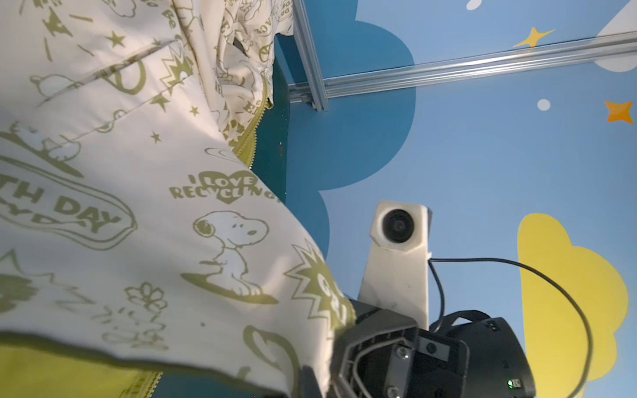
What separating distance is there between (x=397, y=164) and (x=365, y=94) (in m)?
0.194

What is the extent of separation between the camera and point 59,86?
0.487 ft

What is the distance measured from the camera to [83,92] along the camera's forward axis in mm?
155

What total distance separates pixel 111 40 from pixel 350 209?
0.607m

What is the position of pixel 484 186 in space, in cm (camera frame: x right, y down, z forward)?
(36.0, -2.3, 68.8)

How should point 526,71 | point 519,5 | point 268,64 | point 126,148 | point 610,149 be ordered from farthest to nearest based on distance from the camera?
point 526,71
point 610,149
point 519,5
point 268,64
point 126,148

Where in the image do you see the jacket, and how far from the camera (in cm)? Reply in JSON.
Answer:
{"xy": [196, 194], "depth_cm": 15.5}

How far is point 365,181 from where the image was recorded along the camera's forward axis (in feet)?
2.420

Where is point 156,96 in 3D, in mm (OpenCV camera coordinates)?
(-106, -62, 183)

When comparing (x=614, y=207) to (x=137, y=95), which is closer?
(x=137, y=95)

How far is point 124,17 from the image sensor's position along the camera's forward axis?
0.178 meters

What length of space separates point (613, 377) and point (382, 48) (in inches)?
29.29

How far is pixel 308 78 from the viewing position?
68.9cm

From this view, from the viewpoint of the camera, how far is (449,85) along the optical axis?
0.749m

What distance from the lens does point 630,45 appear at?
675 mm

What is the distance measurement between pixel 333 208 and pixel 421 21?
410 mm

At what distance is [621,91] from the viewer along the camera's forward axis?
67.9cm

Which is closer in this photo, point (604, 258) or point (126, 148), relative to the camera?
point (126, 148)
